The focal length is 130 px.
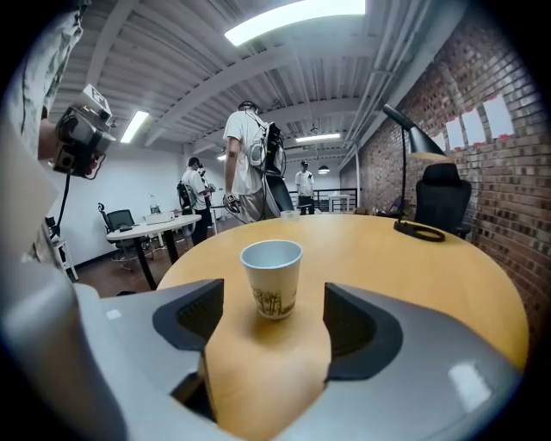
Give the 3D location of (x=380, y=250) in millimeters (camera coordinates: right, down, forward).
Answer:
(270, 79, 275)

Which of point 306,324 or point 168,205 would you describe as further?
point 168,205

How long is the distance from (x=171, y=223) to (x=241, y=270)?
1082mm

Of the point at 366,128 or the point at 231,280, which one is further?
the point at 366,128

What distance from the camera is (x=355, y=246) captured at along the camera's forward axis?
1.046ft

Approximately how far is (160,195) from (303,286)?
14.726 feet

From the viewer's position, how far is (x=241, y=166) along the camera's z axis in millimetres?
921

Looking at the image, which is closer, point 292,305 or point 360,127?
point 292,305

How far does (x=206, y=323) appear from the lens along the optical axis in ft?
0.202

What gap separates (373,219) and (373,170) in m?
3.195

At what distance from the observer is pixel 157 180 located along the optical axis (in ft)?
9.421

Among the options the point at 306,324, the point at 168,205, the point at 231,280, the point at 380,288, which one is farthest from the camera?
the point at 168,205

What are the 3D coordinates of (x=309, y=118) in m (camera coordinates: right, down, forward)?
(0.745, -2.236, 2.399)

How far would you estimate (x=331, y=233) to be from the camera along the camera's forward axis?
449mm

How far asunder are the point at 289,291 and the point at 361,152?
15.576 feet

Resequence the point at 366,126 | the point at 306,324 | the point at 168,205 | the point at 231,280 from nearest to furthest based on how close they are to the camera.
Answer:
the point at 306,324 → the point at 231,280 → the point at 366,126 → the point at 168,205

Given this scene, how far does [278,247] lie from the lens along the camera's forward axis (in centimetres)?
17.8

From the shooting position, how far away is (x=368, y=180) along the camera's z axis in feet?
10.353

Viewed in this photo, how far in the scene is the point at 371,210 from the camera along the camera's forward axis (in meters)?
3.069

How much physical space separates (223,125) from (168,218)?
3188 millimetres

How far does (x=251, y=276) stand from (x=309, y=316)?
3.64 inches

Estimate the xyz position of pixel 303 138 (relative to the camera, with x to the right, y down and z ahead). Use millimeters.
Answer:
(738, -2168, 3096)

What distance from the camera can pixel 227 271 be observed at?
10.19 inches
